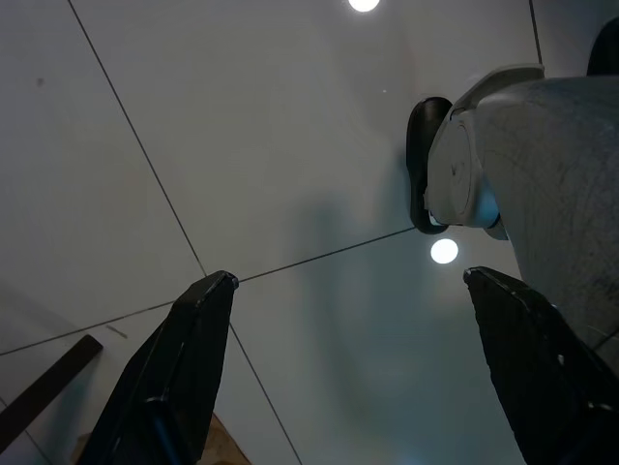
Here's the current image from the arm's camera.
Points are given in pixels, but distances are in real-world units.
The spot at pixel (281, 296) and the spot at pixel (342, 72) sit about 36 cm from each other.
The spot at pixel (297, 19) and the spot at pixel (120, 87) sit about 27 cm from each other.
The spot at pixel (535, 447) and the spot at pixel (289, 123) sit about 53 cm from each other.
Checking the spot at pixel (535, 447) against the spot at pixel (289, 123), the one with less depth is the spot at pixel (535, 447).
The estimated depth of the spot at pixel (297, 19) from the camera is 52 cm.
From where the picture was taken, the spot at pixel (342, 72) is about 53 cm away.
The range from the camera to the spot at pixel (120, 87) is 56 cm.
